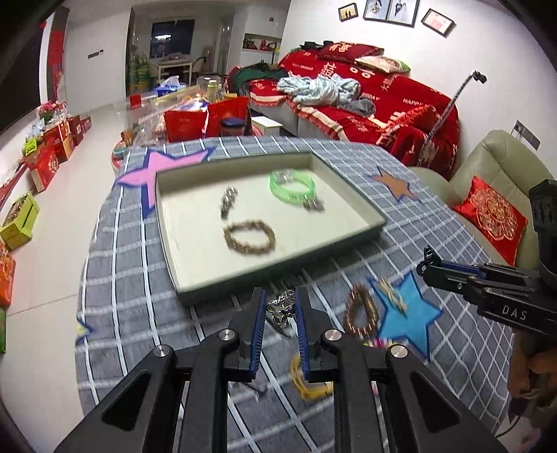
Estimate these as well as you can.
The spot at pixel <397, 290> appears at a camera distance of 9.8 in.
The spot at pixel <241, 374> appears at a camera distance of 2.4 in.
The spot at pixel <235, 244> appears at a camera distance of 9.7 in.
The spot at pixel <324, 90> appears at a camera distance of 51.5 in.
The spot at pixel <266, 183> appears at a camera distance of 13.7 in.
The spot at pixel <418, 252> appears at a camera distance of 12.1 in.
